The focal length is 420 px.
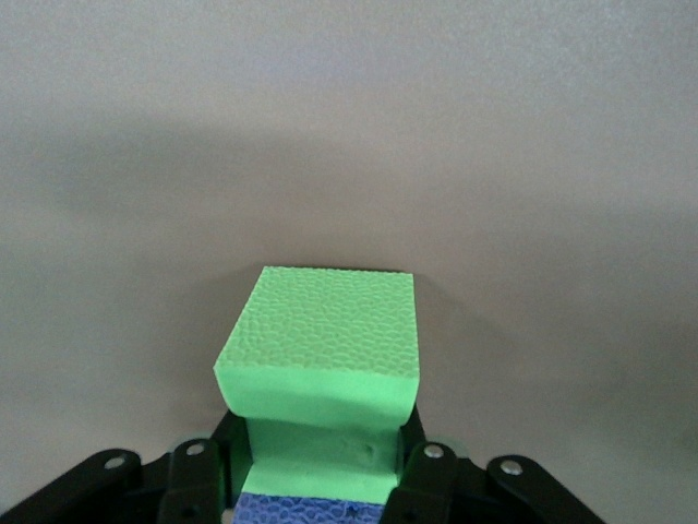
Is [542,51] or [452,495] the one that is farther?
[542,51]

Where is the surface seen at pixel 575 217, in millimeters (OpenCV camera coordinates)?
(83, -18, 157)

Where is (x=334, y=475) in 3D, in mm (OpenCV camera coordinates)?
(-6, 67, 135)

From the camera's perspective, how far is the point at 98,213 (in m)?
0.173

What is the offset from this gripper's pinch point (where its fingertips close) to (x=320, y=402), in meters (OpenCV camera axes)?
(0.001, -0.024, -0.045)

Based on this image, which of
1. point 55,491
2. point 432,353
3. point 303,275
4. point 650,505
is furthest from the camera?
point 650,505

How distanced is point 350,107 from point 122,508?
135 millimetres

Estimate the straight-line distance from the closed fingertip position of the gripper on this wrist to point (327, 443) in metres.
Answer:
0.037

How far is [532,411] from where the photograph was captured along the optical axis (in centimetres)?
19.0

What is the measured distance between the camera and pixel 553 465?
0.201m

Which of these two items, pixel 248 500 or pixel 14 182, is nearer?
pixel 248 500

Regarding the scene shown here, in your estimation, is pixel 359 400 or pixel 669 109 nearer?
pixel 359 400

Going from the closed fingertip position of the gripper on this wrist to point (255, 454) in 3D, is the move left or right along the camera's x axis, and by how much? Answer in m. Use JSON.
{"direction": "left", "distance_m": 0.020}

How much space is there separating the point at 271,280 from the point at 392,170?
60 millimetres

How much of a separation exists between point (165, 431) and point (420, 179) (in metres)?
0.178

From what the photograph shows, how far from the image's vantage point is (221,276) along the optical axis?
17.9 cm

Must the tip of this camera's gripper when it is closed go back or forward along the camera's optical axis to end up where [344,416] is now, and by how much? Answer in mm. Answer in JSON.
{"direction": "back", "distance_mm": 42}

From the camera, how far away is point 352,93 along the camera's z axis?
0.479ft

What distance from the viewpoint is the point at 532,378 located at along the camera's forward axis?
18.4 centimetres

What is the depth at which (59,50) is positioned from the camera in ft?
0.494

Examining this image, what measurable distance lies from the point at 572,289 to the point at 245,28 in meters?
0.155

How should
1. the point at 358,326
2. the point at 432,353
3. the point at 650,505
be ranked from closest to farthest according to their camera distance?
the point at 358,326 < the point at 432,353 < the point at 650,505

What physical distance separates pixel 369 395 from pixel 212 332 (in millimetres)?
99

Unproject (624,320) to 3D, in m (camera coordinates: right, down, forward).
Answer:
(0.110, 0.022, 0.170)

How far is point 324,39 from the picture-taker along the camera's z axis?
141mm

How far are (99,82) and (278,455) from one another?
146mm

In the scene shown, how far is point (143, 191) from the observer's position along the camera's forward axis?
6.61 inches
